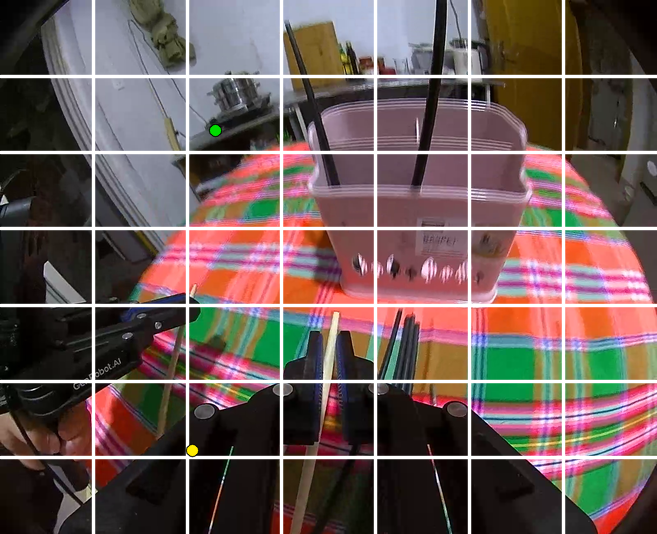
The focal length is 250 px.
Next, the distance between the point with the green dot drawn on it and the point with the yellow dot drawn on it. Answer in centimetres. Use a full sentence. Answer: The actual distance between the point with the green dot drawn on it and the point with the yellow dot drawn on it is close to 145.5 cm.
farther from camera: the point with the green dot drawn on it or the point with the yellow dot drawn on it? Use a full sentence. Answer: Between the point with the green dot drawn on it and the point with the yellow dot drawn on it, the one lying at greater depth is the point with the green dot drawn on it.
